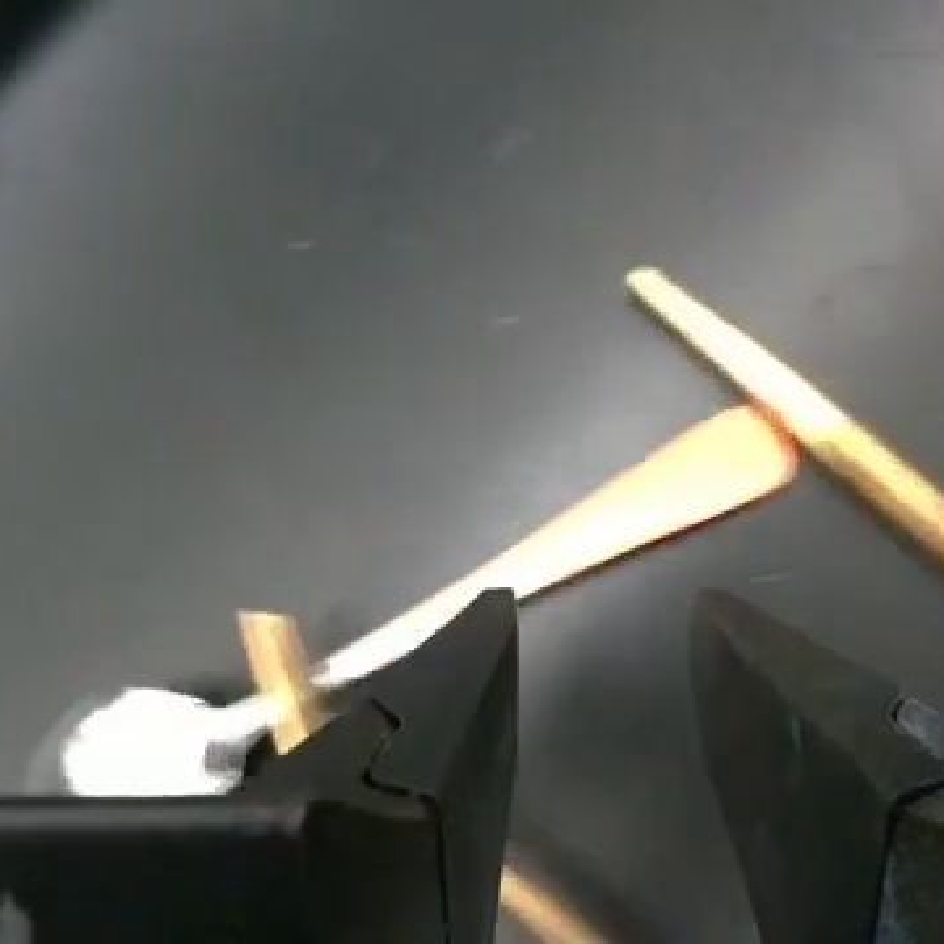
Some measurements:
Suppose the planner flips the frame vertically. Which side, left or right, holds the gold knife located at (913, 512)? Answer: right
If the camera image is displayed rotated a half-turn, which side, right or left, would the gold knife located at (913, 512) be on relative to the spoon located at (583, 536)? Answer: left
